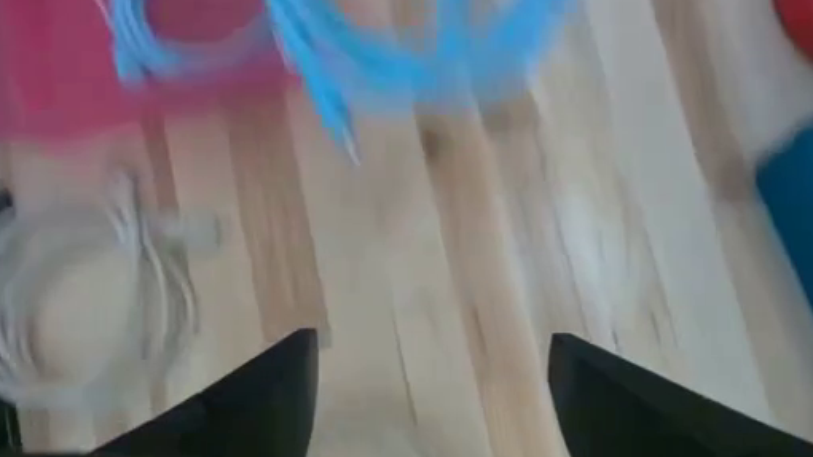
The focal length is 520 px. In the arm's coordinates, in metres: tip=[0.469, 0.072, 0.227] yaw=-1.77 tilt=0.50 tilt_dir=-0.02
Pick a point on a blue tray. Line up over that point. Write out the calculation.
Blue tray: at (809, 175)
Going straight down, the gripper lands at: (437, 338)
Error right in the picture ≈ 0.205 m
Error up in the picture ≈ 0.091 m
Picture right, in the arm's axes = (cos(yaw), sin(yaw)) = (cos(-1.77), sin(-1.77)) = (-0.198, -0.980)
Picture up, in the arm's axes = (-sin(yaw), cos(yaw)) = (0.980, -0.198)
Move = error right × picture right + error up × picture up = 0.205 × (-0.198, -0.980) + 0.091 × (0.980, -0.198) = (0.049, -0.219) m
Target = tip + move = (0.469, 0.072) + (0.049, -0.219) = (0.518, -0.147) m
Length of the move = √(0.049² + (-0.219)²) = 0.224 m
Lined up already (within 0.02 m)? 0.224 ≥ 0.02, so no
